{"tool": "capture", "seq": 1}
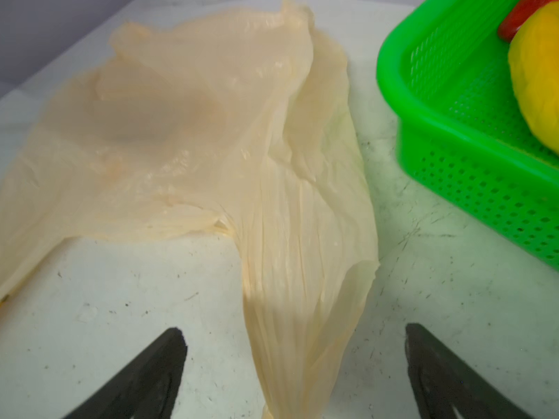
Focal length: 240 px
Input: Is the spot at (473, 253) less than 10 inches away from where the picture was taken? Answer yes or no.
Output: yes
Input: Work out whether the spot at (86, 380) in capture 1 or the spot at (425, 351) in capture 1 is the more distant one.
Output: the spot at (86, 380) in capture 1
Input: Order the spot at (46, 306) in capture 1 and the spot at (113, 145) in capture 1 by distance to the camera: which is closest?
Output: The spot at (46, 306) in capture 1 is nearer the lens.
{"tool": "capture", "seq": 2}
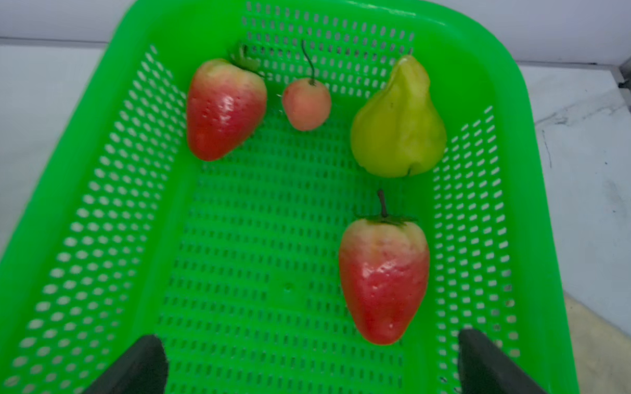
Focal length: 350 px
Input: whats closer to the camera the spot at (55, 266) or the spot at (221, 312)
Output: The spot at (55, 266).
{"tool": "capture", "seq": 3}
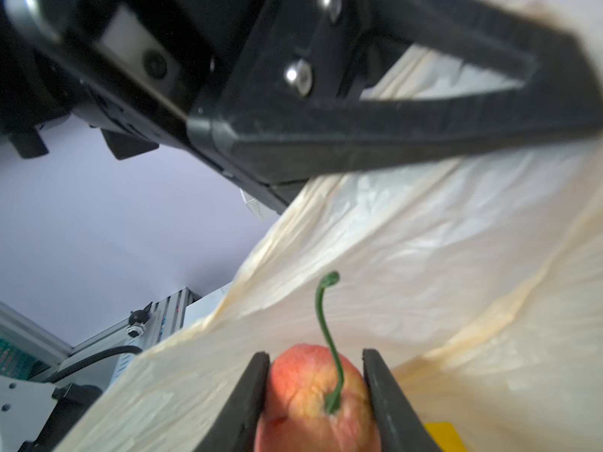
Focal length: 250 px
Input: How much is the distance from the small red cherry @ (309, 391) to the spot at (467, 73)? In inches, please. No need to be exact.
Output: They're about 4 inches apart.
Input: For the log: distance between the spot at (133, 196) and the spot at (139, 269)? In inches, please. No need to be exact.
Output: I get 6 inches.
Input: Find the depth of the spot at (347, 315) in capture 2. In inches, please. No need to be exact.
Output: The depth is 10 inches.
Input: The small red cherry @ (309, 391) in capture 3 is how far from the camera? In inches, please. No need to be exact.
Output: I'd estimate 3 inches.
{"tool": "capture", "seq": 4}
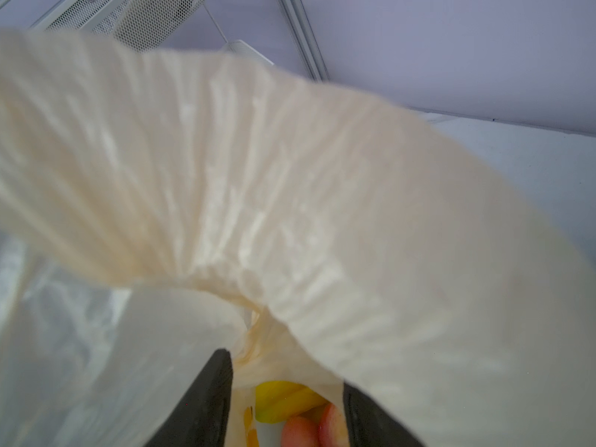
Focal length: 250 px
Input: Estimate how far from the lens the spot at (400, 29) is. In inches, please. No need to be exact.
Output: It's roughly 16 inches from the lens.
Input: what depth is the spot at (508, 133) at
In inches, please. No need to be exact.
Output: 14 inches or so.
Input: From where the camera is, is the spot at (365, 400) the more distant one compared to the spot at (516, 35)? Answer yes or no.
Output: no
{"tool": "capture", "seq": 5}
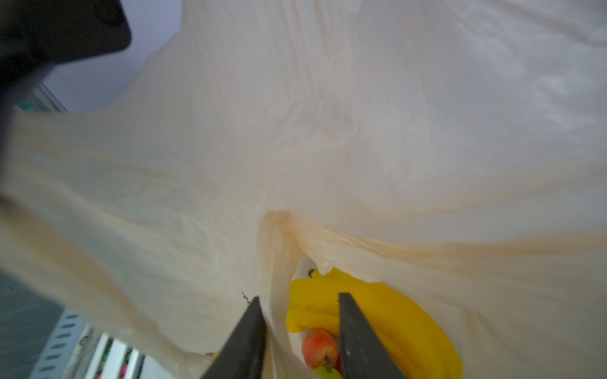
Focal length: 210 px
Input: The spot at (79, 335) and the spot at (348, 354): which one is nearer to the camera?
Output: Should be the spot at (348, 354).
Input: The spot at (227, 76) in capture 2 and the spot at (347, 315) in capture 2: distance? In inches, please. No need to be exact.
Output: It's about 7 inches.
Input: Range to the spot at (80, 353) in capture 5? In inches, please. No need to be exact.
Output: I'd estimate 11 inches.
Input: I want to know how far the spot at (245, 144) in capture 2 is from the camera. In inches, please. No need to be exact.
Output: About 12 inches.
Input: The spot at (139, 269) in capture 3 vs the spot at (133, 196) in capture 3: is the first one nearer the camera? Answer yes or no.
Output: no
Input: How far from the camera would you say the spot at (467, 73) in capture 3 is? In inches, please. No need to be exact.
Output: 2 inches or so.
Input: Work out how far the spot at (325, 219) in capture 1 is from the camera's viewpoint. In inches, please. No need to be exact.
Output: Roughly 5 inches.
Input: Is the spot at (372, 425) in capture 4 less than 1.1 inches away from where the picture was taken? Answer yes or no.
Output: no
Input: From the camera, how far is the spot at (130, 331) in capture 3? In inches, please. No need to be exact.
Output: I'd estimate 21 inches.
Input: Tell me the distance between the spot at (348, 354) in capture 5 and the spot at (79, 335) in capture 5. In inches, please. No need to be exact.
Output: Just about 16 inches.
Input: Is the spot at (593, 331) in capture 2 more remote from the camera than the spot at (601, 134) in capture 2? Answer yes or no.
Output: no
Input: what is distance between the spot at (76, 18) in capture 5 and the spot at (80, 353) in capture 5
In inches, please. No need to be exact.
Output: That's roughly 16 inches.
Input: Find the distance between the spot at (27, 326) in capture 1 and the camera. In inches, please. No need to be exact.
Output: 9 inches, roughly.
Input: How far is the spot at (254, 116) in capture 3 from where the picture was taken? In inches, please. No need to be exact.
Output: Its depth is about 2 inches.
